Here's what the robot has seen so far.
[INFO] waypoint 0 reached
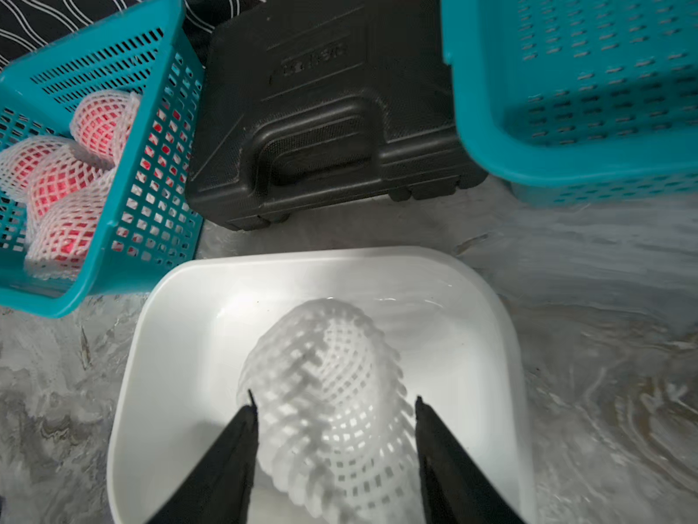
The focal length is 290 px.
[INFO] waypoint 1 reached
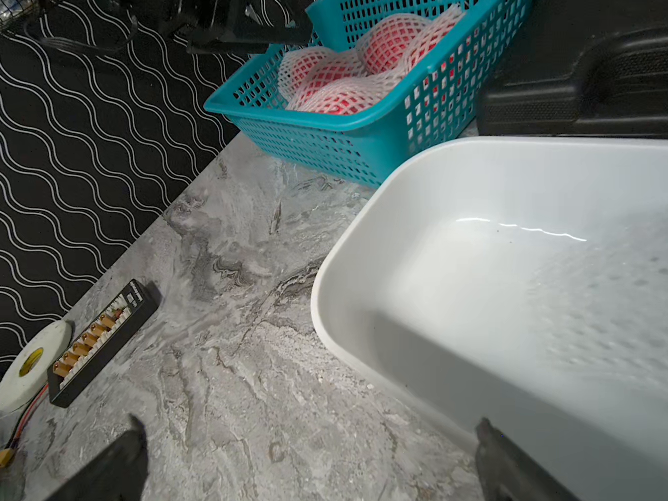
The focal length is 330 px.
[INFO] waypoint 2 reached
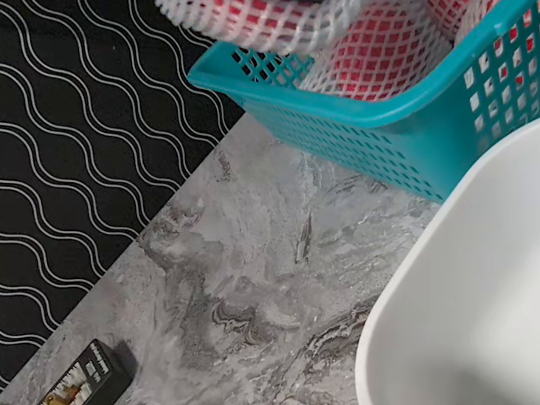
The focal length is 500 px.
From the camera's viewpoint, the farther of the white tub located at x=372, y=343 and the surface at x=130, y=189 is the surface at x=130, y=189.
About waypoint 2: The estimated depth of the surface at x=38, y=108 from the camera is 0.635 m.
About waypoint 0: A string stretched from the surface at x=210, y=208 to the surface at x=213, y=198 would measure 0.012 m.
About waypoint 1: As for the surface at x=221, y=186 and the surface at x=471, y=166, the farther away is the surface at x=221, y=186.
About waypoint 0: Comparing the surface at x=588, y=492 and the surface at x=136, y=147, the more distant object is the surface at x=136, y=147.
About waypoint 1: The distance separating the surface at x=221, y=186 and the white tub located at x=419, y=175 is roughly 0.378 m.
